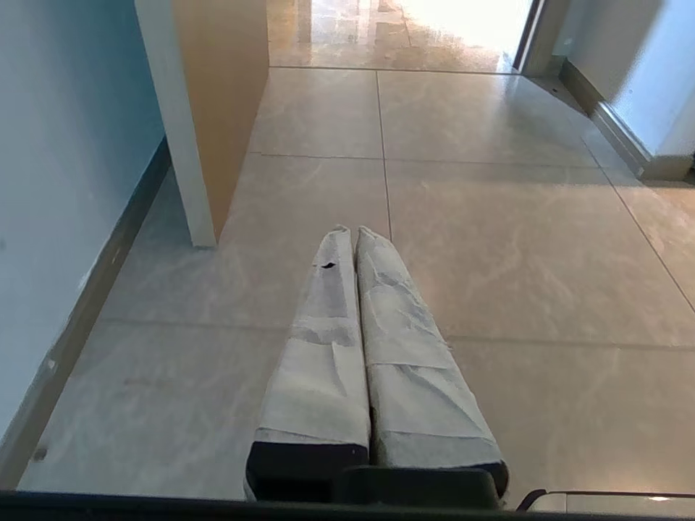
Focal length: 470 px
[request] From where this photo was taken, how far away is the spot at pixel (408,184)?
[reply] 50.5 in
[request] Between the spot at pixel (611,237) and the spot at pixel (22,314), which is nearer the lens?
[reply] the spot at pixel (22,314)
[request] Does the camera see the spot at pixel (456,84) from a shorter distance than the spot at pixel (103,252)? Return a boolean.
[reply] false
